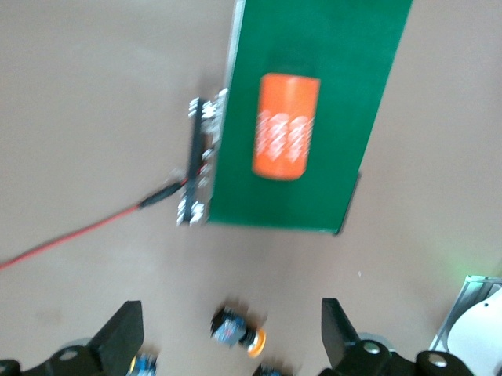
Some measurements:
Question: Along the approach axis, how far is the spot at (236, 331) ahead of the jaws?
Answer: approx. 24.4 centimeters

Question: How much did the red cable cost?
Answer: The photo can't tell us what the cable cost.

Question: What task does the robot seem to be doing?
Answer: It's unclear, but the open gripper may be about to work with one of the parts on the table.

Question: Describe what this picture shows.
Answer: A pale tabletop seen from above holds a green board with an orange cylinder-like object on it, a metal and black part with a red cable beside it, and small blue, black and orange parts near dark gripper fingers.

